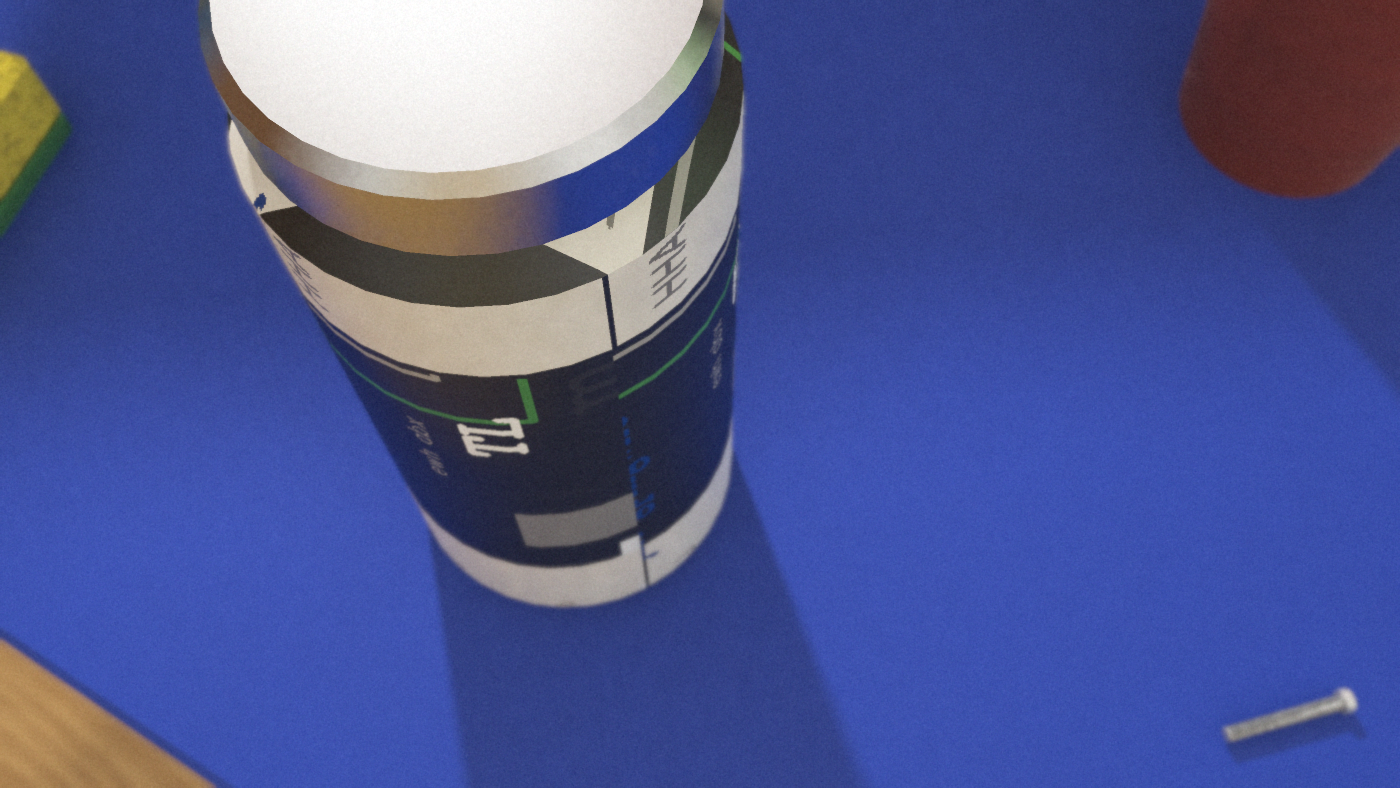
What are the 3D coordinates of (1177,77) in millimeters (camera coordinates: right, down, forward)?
(117, -77, 322)

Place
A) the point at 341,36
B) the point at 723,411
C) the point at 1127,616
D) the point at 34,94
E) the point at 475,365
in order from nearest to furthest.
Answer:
the point at 341,36 < the point at 475,365 < the point at 723,411 < the point at 1127,616 < the point at 34,94

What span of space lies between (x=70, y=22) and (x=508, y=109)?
24.5cm

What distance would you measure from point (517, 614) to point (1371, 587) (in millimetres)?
172

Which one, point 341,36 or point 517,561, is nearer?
point 341,36

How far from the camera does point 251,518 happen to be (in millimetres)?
273

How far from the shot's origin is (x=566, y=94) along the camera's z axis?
5.54 inches

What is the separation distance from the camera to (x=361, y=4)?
0.480ft

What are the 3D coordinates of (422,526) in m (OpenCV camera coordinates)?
(-0.057, 0.027, 0.272)

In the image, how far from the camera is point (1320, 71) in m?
0.26

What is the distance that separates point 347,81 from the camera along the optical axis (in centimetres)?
14.2

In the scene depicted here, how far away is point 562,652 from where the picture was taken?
0.853 feet

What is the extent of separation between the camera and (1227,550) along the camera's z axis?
0.27 m

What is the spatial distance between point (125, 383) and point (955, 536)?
18.1cm

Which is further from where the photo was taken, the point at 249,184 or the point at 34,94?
the point at 34,94

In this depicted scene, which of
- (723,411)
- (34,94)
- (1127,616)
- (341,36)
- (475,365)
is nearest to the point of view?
(341,36)

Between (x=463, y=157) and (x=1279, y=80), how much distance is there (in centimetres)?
20.3

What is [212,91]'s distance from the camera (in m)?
0.32

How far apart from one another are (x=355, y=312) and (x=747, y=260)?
0.15 meters

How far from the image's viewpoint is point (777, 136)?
1.033 feet

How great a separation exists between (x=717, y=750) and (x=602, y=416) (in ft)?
0.31

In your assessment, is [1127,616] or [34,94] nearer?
[1127,616]

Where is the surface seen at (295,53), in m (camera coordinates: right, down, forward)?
(-0.044, -0.037, 0.143)
